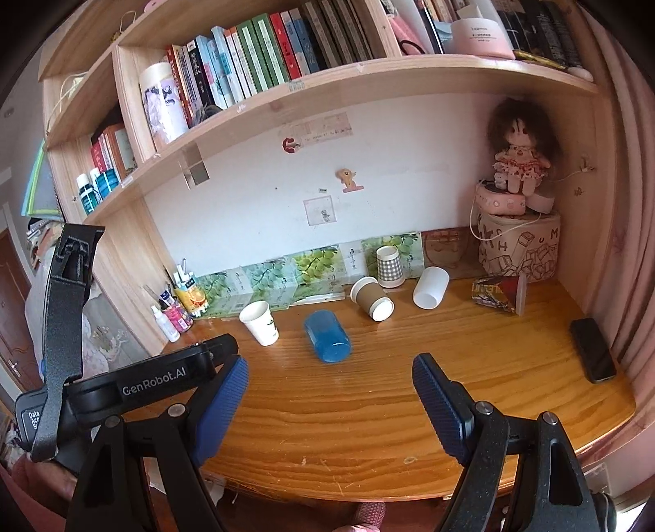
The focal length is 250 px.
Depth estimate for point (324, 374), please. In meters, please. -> Roughly 0.451 m.
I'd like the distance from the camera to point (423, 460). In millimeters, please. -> 270 mm, roughly.
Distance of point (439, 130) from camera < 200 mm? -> No
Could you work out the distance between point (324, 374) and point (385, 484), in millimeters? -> Looks like 236 mm.
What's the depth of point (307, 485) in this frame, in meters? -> Depth: 0.279 m.
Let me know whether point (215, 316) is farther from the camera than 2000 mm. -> No
